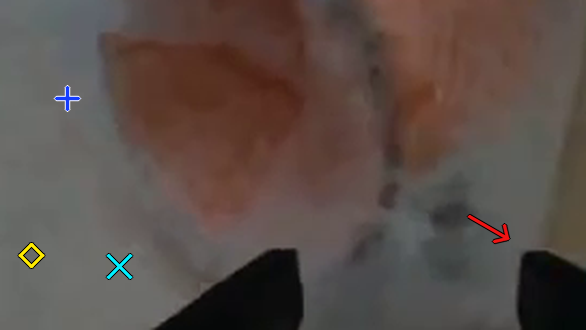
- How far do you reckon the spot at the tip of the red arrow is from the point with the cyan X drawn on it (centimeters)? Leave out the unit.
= 10.3
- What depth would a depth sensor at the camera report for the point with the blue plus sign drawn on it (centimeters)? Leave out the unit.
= 23.8
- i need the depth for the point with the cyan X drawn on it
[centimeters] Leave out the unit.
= 18.9
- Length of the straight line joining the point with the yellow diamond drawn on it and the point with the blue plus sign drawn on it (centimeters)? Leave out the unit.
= 6.4
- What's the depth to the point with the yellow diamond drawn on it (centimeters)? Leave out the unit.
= 19.5
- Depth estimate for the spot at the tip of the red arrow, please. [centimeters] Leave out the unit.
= 18.2
